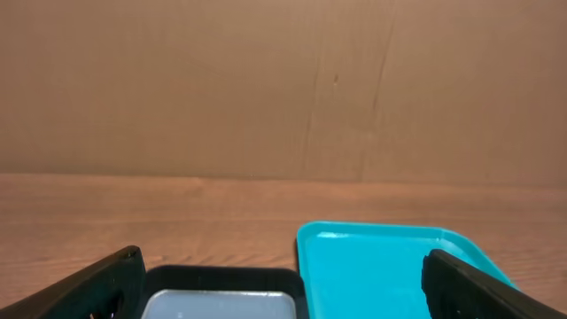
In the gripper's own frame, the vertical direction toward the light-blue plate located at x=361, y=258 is down.
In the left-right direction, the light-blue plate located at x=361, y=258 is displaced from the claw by 117 millimetres right.
